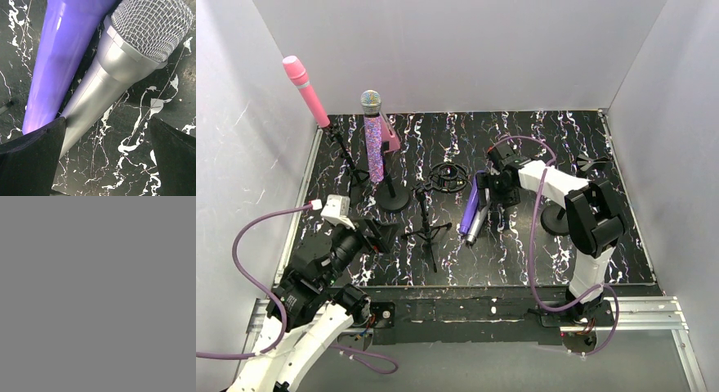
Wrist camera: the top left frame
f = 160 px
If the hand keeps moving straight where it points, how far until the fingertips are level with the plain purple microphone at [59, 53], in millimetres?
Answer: The plain purple microphone at [59, 53] is 19 mm ahead.
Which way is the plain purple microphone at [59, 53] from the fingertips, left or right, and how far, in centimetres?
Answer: 3.4 cm left.
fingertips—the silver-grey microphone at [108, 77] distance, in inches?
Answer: It's 2.0 in.
